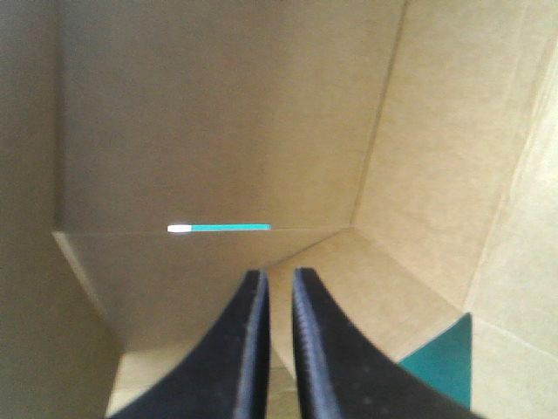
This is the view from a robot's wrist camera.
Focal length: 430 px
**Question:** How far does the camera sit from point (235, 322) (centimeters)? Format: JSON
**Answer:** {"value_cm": 8.8}

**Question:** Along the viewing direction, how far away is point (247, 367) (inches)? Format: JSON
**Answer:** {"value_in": 2.9}

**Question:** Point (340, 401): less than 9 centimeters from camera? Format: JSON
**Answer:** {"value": true}

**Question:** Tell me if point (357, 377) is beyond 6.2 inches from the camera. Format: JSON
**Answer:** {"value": false}

